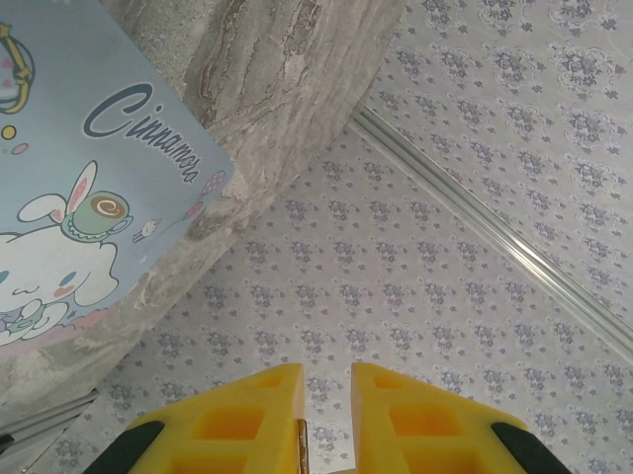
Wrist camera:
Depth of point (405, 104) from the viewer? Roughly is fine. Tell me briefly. The distance between the lens and point (405, 104) is 0.69 m.
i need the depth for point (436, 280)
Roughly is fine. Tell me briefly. From the viewpoint of this photo, point (436, 280) is 0.77 m away.
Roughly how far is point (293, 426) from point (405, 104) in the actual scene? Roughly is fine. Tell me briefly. Between point (293, 426) and point (405, 104), the distance is 0.69 m.
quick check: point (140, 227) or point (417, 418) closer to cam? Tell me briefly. Measured from the camera, the closer of point (140, 227) and point (417, 418) is point (417, 418).
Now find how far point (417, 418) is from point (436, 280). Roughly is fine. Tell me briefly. Point (436, 280) and point (417, 418) sit about 0.73 m from each other.
